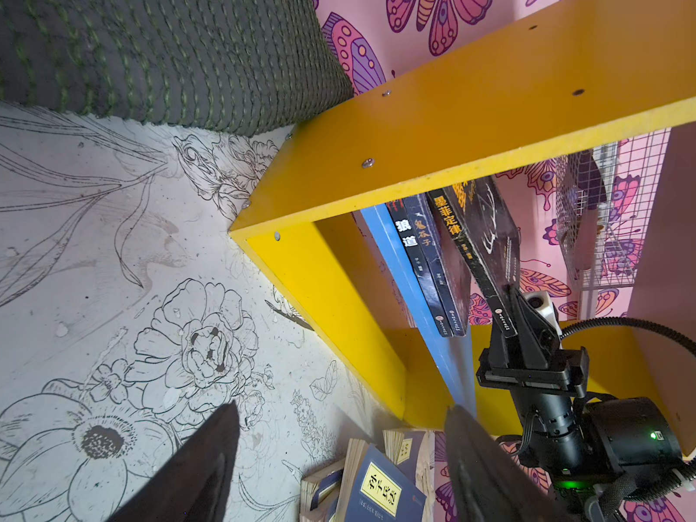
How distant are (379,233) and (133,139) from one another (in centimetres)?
19.2

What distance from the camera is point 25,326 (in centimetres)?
14.7

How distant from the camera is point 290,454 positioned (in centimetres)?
30.7

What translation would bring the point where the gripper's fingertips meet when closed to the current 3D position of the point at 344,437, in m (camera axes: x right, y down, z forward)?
(-0.002, 0.177, 0.310)

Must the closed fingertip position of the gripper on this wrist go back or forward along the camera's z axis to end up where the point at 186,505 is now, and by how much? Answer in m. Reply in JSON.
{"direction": "back", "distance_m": 0.032}

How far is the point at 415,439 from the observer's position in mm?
555

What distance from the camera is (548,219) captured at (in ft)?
2.10

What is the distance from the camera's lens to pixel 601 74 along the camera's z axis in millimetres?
172

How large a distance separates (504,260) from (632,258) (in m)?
0.52

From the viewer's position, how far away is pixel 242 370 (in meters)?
0.27

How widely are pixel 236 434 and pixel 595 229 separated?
0.55 m

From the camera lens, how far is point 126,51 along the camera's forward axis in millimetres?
167

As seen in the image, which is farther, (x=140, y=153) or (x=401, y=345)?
(x=401, y=345)

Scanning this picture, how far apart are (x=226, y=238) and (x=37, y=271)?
0.429 ft

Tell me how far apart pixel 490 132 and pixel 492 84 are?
6.5 centimetres

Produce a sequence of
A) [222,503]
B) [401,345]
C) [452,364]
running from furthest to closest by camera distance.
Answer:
[401,345] → [452,364] → [222,503]

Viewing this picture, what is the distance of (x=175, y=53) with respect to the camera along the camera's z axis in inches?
7.67

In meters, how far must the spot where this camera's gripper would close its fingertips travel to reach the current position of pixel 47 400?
0.17

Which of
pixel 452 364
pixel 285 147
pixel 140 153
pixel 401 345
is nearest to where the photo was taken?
pixel 140 153

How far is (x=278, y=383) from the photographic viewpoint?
30.5cm

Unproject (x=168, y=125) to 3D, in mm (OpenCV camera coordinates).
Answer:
(-145, -102, 231)

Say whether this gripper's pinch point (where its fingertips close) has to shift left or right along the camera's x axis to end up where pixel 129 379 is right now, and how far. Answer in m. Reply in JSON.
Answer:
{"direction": "left", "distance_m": 0.137}

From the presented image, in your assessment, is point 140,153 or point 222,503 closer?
point 222,503

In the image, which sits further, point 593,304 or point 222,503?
point 593,304

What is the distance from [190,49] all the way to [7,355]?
8.06 inches

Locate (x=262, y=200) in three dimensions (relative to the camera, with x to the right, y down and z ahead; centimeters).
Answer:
(-8.3, -5.5, 28.1)

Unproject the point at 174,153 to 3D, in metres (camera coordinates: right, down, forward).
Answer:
(-0.142, -0.082, 0.233)
